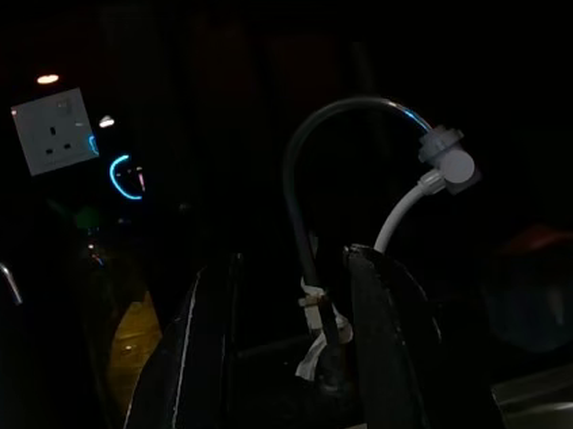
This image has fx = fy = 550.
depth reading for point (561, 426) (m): 0.51
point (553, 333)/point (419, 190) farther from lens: point (553, 333)
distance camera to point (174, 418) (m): 0.07
